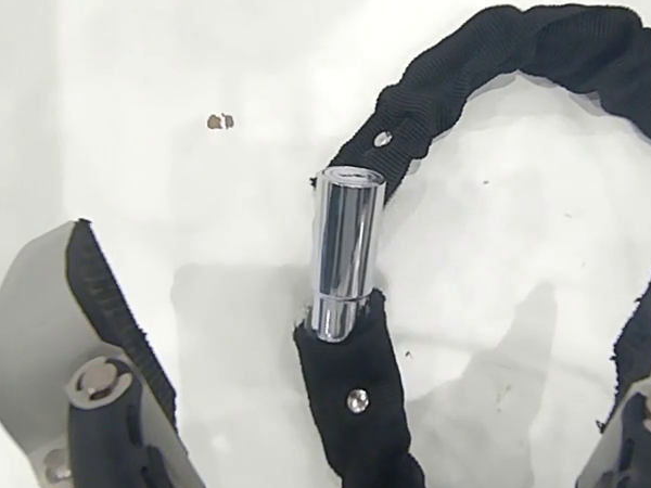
Check the length of the silver cylinder. Answer in inches. Leave out the unit.
Answer:
1.9
What's the grasp width for the silver cylinder, in inches? Leave out the unit.
Answer:
0.7
